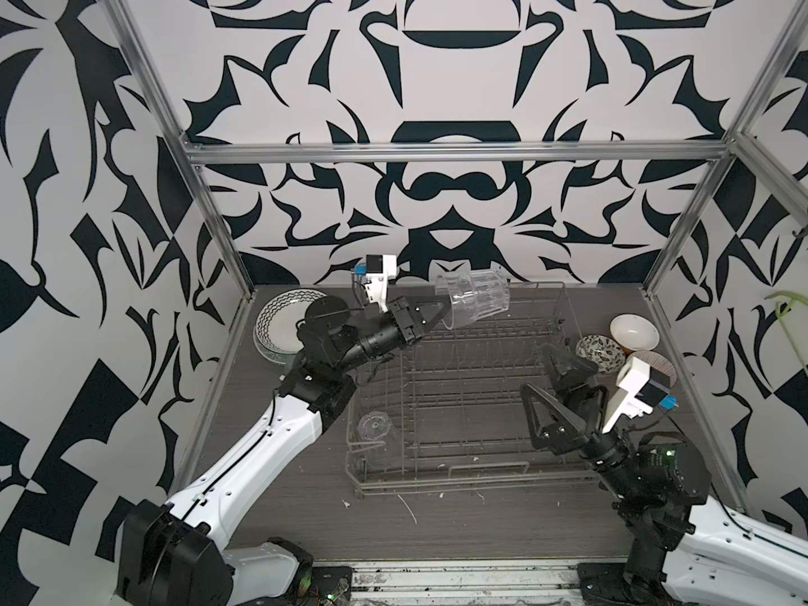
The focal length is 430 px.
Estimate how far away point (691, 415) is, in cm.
98.5
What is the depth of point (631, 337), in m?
1.081
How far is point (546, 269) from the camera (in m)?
1.235
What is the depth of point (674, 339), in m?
1.176
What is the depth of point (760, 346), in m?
0.873
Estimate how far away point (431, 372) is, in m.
0.992
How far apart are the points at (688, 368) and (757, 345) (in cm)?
24.8
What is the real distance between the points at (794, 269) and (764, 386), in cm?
23.6
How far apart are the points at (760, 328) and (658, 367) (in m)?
0.217
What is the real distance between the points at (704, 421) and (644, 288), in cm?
41.9
